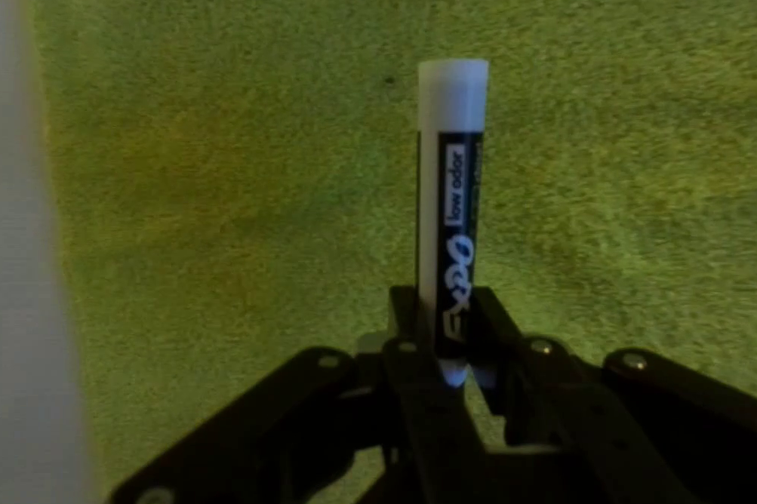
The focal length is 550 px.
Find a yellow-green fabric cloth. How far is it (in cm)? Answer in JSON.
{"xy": [231, 80], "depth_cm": 21.4}
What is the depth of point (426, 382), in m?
0.107
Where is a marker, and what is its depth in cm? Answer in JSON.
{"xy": [452, 84], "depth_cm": 13.5}
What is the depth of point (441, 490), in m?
0.076
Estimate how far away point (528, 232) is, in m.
0.194
